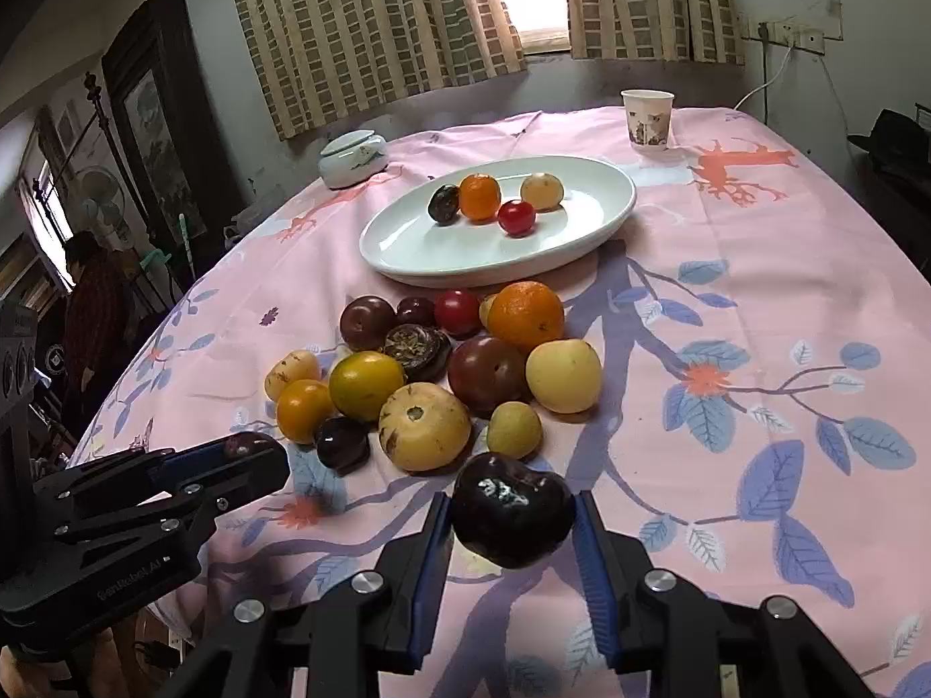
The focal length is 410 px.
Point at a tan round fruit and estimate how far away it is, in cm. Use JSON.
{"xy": [563, 371], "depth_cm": 19.3}
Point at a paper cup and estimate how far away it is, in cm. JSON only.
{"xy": [646, 107], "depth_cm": 41.8}
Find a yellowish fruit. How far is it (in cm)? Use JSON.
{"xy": [366, 377], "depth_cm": 20.4}
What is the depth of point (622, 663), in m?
0.062
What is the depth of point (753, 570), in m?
0.134
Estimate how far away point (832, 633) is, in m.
0.098
